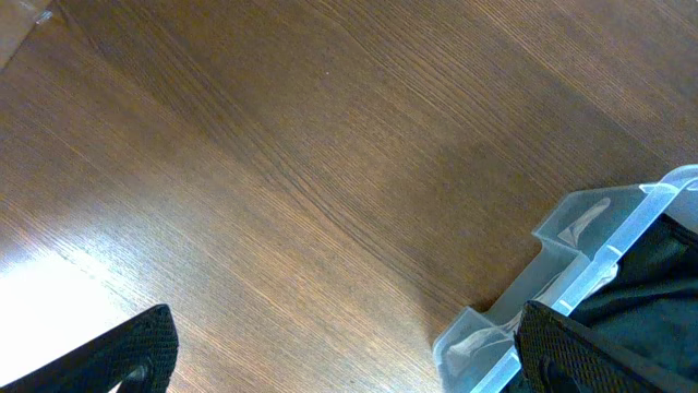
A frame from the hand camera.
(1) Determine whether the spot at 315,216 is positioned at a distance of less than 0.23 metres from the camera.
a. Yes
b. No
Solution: b. No
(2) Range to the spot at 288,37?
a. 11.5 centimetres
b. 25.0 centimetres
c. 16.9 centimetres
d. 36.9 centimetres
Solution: d. 36.9 centimetres
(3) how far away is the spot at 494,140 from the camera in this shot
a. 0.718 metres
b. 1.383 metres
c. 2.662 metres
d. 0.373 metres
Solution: d. 0.373 metres
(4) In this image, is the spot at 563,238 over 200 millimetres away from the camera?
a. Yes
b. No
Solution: a. Yes
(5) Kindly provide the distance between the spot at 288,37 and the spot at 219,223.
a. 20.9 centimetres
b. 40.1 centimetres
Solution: a. 20.9 centimetres
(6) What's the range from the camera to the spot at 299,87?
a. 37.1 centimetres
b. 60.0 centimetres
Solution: a. 37.1 centimetres
